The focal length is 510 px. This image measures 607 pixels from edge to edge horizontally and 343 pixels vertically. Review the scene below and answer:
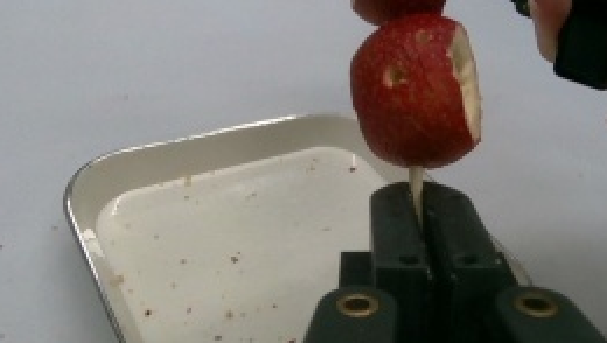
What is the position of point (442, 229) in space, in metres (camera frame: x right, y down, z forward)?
(0.024, 0.010, 0.086)

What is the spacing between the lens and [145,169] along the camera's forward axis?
0.748 ft

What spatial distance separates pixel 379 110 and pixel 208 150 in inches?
6.34

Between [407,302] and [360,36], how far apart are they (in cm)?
35.0

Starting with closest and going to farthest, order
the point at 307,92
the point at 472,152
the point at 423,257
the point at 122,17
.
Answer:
the point at 423,257
the point at 472,152
the point at 307,92
the point at 122,17

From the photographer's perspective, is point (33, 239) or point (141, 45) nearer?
point (33, 239)

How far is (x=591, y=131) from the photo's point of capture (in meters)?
0.345

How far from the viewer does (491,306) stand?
0.068 metres

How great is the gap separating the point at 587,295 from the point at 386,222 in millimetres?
183

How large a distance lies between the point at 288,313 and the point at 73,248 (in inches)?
3.40

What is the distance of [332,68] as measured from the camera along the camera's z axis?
1.148 ft

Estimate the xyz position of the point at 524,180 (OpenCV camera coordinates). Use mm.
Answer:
(129, 5, 285)

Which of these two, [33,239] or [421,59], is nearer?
[421,59]

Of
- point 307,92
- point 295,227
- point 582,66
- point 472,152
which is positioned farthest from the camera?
point 307,92

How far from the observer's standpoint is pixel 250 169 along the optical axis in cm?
25.1

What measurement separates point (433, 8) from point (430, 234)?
1.72 inches

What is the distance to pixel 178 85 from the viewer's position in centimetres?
30.3

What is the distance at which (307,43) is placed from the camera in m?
0.374

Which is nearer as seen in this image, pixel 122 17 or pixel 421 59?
pixel 421 59

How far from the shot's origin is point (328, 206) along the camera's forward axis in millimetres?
238

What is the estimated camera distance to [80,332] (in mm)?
176

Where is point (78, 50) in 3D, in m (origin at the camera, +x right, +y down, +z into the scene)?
(-0.129, -0.070, 0.314)

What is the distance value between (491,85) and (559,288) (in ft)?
0.640
